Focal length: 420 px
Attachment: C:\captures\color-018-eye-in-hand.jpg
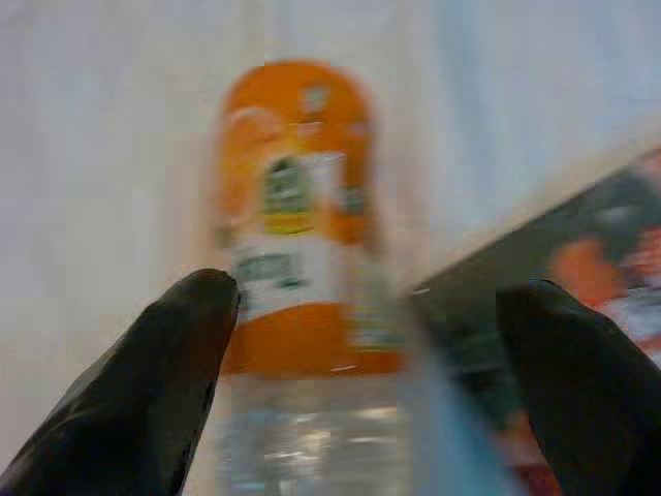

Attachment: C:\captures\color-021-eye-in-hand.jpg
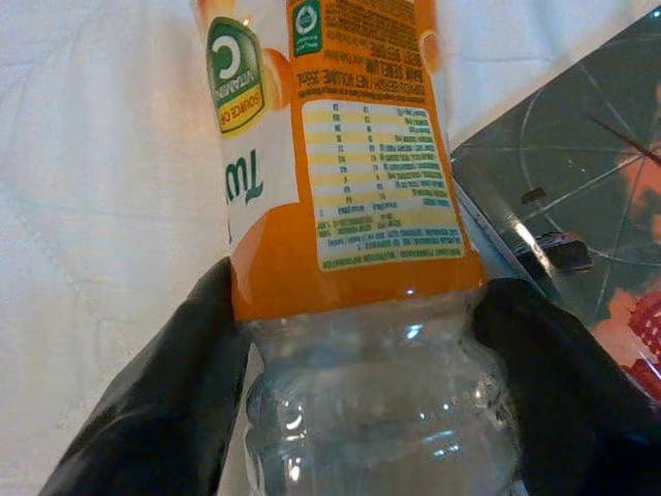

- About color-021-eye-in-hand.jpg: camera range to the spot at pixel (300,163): 7.3 centimetres
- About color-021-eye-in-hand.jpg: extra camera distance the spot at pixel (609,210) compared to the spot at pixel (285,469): 2.3 centimetres
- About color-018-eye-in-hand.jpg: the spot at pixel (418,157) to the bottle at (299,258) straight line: 7.4 centimetres
